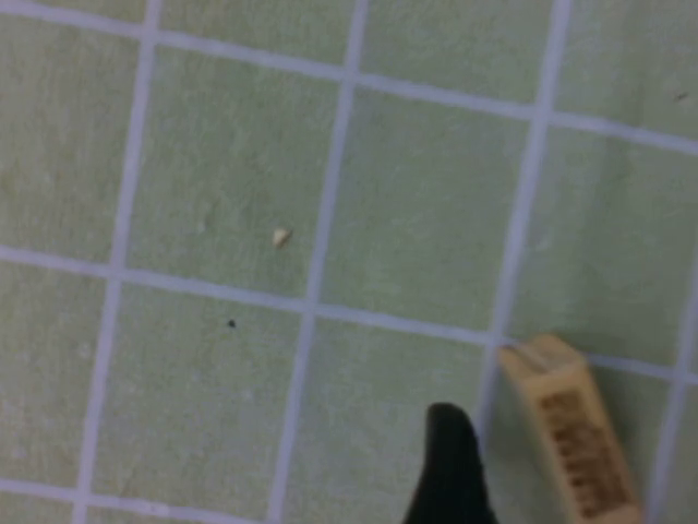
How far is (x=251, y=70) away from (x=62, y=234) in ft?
0.178

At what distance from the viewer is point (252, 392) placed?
152mm

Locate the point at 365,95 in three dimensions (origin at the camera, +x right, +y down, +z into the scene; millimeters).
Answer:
(4, -40, 146)

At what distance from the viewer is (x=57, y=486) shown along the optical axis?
0.151 m

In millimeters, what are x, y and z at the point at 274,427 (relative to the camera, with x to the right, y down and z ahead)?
(-17, 35, 153)

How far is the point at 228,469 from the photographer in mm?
153

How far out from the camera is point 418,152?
5.85 inches

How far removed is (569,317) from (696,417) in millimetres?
40

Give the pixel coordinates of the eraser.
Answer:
(569, 440)

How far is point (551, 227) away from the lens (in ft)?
0.501

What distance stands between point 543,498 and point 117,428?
101 millimetres

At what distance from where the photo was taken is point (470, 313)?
15.3 cm

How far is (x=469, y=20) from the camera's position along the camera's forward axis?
14.6cm

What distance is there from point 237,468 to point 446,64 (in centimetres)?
10.3

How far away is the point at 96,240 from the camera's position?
0.478 ft
